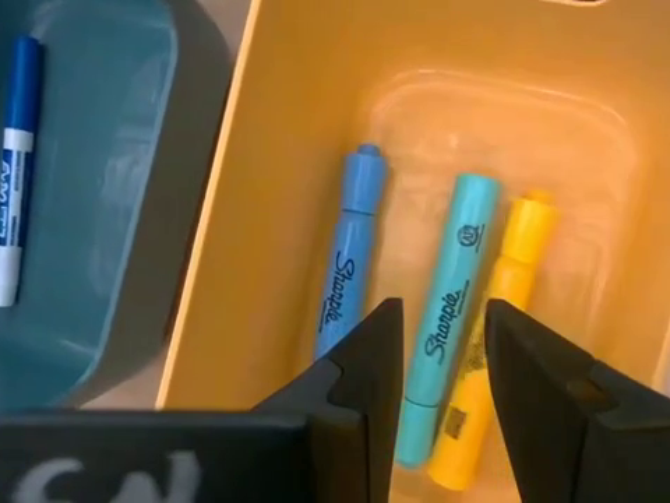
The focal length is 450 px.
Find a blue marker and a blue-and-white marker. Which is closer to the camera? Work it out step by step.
Blue marker: at (349, 252), depth ≈ 18.0 cm
Blue-and-white marker: at (14, 168), depth ≈ 21.9 cm
Comparison: 18.0 < 21.9
Closer: blue marker
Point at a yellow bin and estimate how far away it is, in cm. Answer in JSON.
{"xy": [258, 168], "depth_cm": 14.2}
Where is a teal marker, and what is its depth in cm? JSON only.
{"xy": [450, 287], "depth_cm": 16.7}
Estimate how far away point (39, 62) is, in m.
0.224
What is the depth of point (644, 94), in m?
0.150
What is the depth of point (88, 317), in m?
0.218
